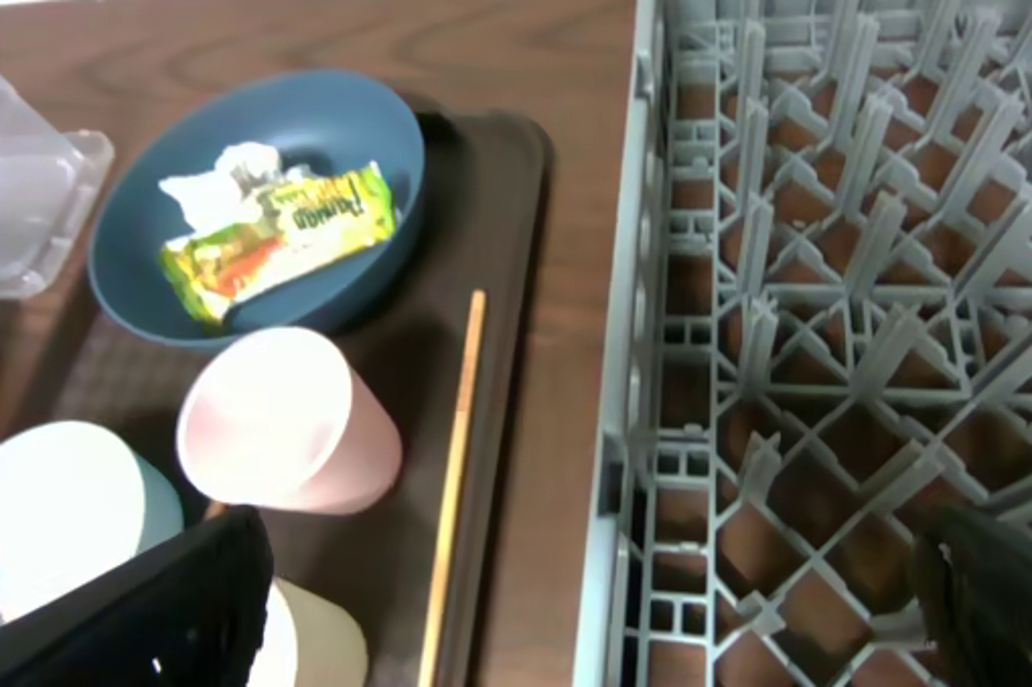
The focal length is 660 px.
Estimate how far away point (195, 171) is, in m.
0.43
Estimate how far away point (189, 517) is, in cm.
34.6
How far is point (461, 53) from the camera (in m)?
0.48
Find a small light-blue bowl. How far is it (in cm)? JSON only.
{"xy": [335, 120], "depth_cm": 42.8}
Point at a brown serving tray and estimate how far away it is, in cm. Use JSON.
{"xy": [357, 556], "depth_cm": 32.5}
